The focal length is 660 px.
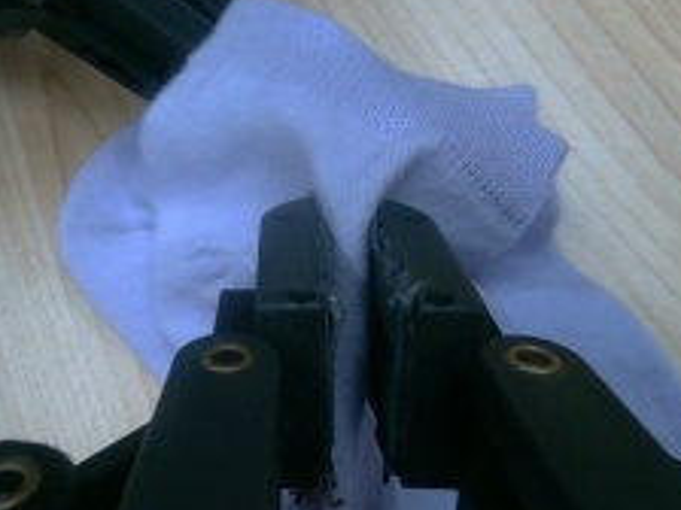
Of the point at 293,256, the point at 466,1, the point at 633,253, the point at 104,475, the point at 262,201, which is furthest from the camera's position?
the point at 466,1

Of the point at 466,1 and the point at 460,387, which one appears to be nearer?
the point at 460,387

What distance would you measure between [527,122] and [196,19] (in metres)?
0.06

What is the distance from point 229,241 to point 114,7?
0.05m

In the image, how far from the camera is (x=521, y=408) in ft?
0.21

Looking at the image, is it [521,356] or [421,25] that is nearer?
[521,356]

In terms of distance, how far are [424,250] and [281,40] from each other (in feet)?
0.12

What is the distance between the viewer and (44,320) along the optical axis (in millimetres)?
133

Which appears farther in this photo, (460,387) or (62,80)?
(62,80)

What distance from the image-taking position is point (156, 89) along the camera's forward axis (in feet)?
0.40

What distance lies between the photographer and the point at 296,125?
0.09 metres

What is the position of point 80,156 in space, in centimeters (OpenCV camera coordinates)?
(-6.0, -2.3, 14.6)

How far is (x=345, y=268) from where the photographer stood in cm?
8.7

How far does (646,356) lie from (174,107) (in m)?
0.08

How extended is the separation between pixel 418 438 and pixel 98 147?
0.339 ft

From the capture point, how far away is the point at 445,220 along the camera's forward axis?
97mm

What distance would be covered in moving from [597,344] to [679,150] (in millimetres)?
61

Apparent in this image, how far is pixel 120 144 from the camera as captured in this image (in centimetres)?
13.3

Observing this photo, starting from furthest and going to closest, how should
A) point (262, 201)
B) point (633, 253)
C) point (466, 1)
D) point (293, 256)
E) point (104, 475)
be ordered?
point (466, 1) → point (633, 253) → point (262, 201) → point (293, 256) → point (104, 475)

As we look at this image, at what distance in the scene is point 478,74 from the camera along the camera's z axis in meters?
0.15

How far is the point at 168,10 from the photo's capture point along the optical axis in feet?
0.36

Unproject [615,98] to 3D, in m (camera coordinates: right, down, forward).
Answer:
(0.059, -0.034, 0.148)

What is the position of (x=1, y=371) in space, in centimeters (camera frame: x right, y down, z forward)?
(-6.9, 2.4, 13.0)
